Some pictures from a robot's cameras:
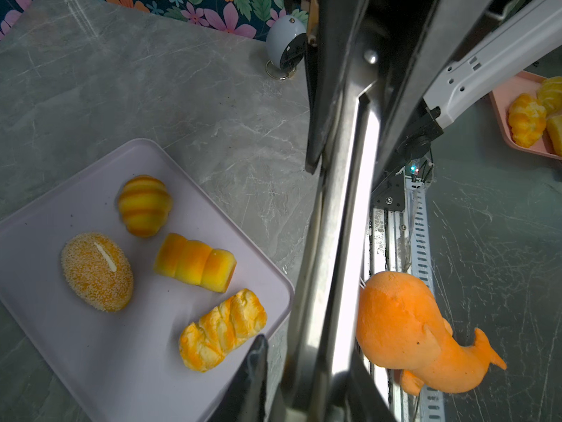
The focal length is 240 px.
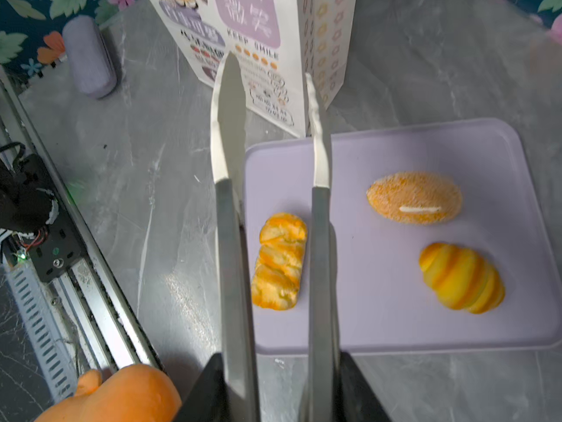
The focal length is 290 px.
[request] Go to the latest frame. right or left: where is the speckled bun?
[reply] Right.
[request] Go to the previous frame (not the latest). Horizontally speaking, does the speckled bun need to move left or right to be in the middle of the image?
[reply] Right.
